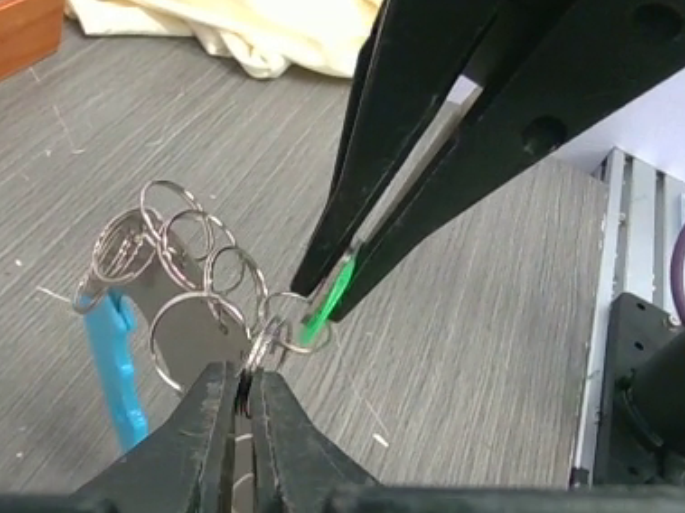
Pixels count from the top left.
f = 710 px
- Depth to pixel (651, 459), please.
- 38.7cm
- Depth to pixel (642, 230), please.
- 58.1cm
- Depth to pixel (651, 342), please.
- 46.2cm
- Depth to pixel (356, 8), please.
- 54.2cm
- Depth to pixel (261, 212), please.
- 42.2cm
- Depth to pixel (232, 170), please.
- 43.9cm
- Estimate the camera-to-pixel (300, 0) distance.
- 51.8cm
